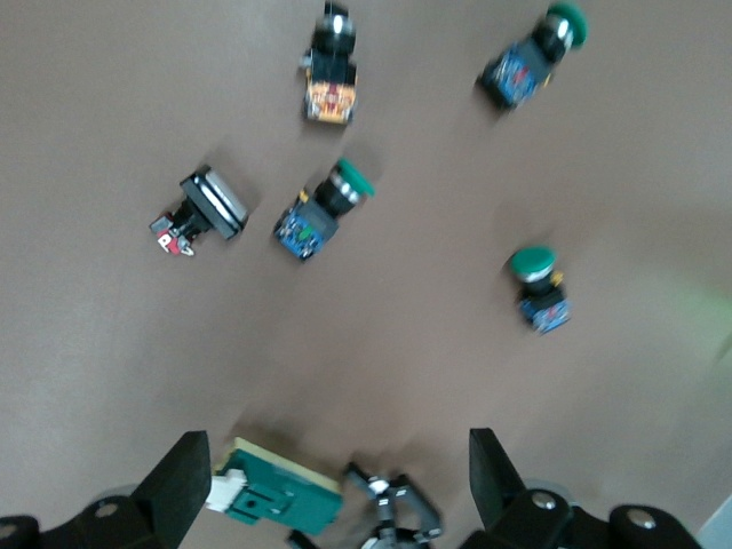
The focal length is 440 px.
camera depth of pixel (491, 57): 35 centimetres
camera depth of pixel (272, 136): 33 centimetres
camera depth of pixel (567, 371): 47 centimetres
